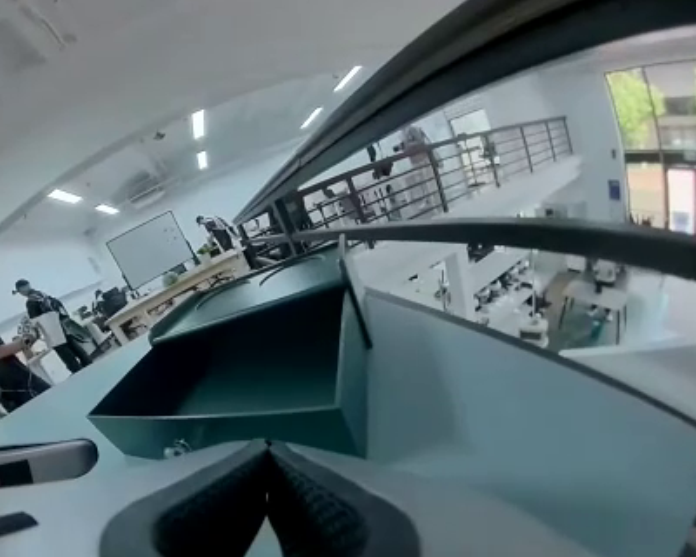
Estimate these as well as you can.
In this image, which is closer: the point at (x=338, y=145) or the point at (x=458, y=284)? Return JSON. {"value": "point at (x=338, y=145)"}
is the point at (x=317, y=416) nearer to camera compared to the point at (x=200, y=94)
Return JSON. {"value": true}
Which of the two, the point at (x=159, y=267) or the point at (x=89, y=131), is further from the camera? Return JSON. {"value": "point at (x=159, y=267)"}
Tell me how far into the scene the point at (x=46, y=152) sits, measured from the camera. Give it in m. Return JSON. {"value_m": 1.29}
